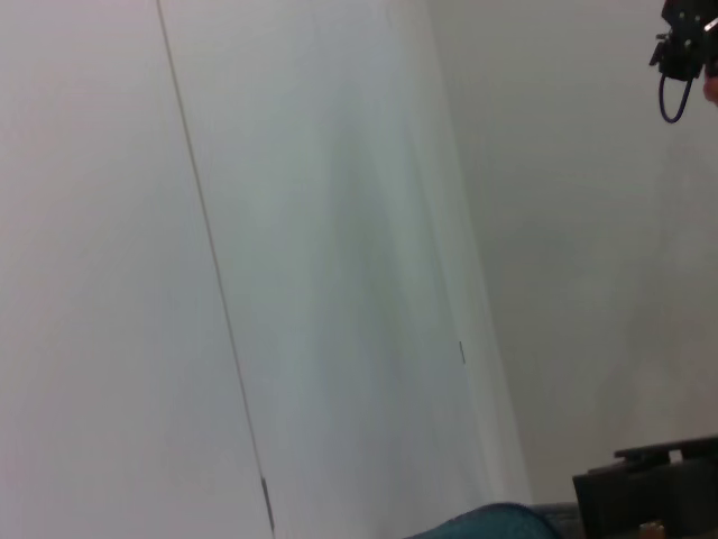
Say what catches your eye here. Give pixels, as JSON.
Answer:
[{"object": "bag", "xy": [482, 523]}]

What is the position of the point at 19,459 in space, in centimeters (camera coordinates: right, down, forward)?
(-17.3, 9.7, 36.0)

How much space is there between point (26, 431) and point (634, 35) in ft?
4.791

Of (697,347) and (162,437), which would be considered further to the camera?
(697,347)

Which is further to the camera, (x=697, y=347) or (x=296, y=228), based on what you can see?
(x=697, y=347)

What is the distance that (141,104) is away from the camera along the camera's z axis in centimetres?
51.3

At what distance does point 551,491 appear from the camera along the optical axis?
156.4 cm

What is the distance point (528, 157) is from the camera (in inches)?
60.56

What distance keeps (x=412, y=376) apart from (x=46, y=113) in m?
0.662

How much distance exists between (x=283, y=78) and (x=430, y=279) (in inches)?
19.95

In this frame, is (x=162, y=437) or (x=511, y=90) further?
(x=511, y=90)

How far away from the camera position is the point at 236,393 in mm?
556

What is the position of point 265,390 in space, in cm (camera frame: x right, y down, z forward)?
(-7.6, 10.3, 60.0)

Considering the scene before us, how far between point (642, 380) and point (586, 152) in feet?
1.671

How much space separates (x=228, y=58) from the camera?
0.648 m

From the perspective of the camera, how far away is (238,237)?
23.76 inches

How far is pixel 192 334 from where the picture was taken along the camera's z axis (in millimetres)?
517

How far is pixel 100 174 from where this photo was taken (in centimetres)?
45.7
